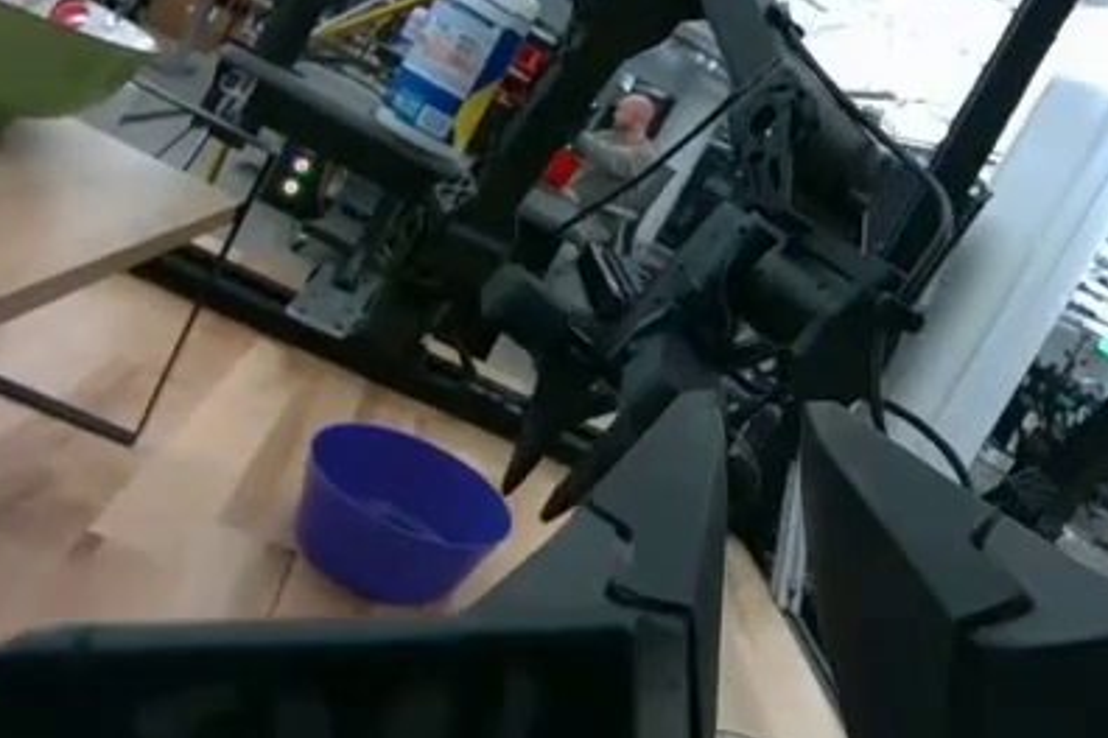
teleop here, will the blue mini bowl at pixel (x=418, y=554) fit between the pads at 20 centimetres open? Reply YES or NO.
YES.
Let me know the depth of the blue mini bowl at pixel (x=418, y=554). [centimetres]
49.8 centimetres.
